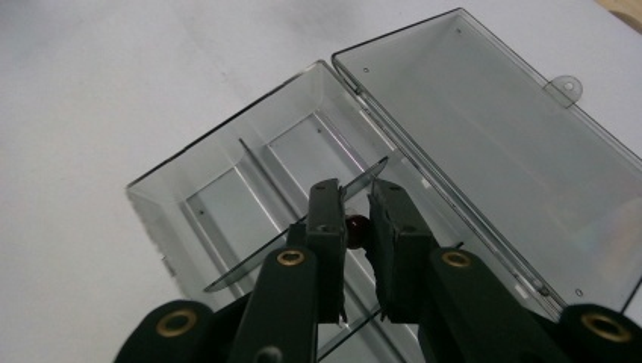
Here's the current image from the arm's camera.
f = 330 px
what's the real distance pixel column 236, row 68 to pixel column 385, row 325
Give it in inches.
7.6 inches
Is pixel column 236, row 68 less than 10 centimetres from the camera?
no
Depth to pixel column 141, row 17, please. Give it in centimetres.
It's 25.4 centimetres away.
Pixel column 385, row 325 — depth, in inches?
Its depth is about 6.8 inches.
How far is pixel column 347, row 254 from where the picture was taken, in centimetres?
Depth: 18.6 centimetres.
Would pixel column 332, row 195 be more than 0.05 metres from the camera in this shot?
yes
